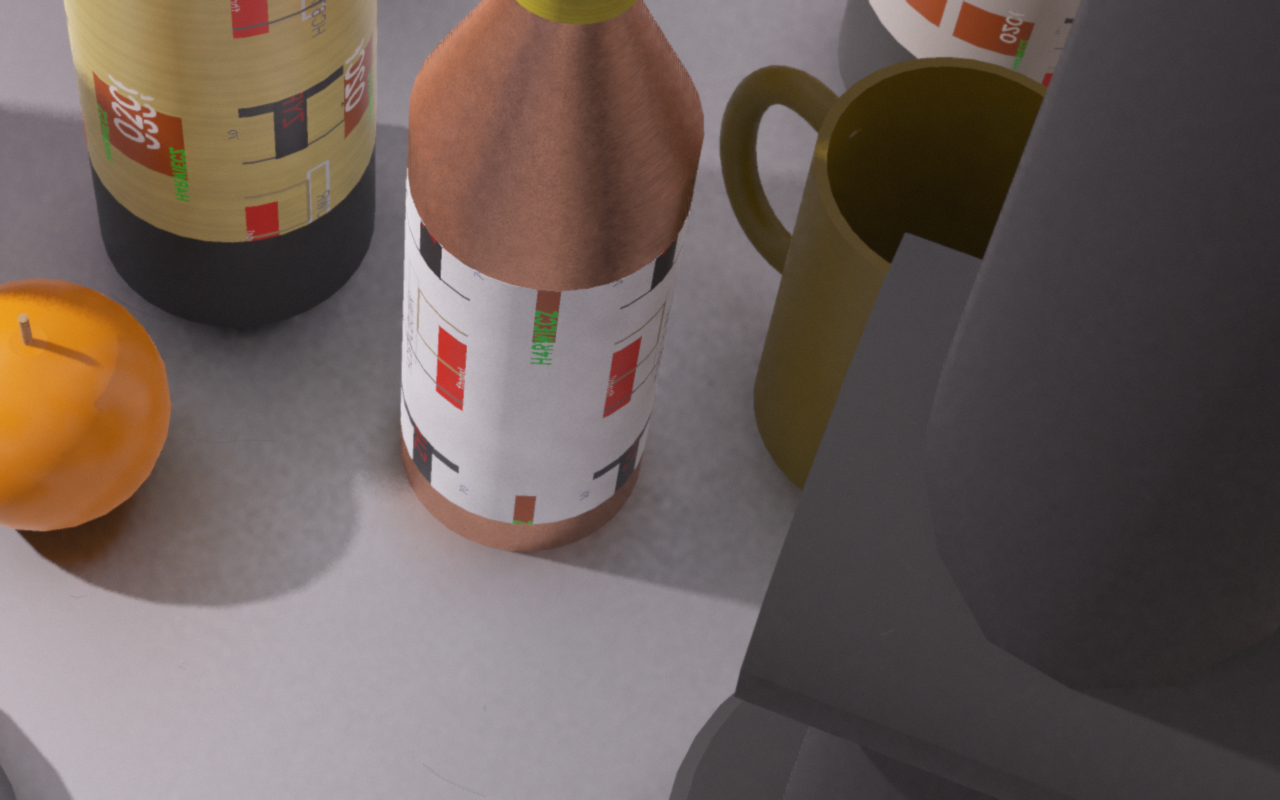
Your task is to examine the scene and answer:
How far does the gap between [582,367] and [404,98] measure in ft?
0.579

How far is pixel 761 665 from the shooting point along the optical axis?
412 mm

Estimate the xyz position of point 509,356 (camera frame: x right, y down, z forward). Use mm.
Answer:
(-30, -10, 551)

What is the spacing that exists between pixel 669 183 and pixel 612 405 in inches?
3.13

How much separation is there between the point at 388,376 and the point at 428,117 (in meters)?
0.150

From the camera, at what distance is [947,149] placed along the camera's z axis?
0.619 metres

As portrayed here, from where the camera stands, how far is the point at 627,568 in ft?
2.066

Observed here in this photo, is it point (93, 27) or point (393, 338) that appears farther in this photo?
point (393, 338)

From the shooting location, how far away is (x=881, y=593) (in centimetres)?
39.6

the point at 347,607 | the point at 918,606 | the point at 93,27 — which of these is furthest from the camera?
the point at 347,607

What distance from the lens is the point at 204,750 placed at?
592 mm

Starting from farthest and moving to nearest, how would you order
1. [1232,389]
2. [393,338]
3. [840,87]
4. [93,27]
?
[840,87] > [393,338] > [93,27] > [1232,389]

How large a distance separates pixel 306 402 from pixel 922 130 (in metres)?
0.178

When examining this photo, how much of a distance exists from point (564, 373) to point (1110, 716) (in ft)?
0.647

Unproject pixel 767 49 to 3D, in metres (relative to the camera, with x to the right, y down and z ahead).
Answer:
(0.038, -0.105, 0.727)

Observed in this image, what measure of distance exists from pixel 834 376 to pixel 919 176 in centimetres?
6.5

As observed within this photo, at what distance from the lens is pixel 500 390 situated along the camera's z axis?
0.564 m

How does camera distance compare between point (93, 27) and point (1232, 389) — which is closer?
point (1232, 389)

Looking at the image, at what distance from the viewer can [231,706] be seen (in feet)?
1.964

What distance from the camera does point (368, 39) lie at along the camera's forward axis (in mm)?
598

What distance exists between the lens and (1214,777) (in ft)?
1.290

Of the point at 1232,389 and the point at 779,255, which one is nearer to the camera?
the point at 1232,389

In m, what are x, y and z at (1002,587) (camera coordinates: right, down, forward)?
(0.056, 0.029, 0.376)
